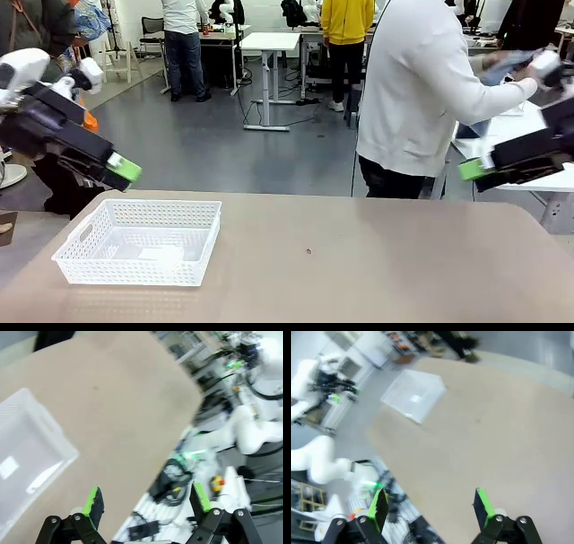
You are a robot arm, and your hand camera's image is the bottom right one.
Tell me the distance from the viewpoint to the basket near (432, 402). Depth: 2.1 ft.
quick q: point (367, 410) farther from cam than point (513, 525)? yes
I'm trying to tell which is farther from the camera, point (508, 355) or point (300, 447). Point (300, 447) is farther.
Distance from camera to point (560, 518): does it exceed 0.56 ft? yes
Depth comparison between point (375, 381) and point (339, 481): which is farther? Point (375, 381) sits farther back.
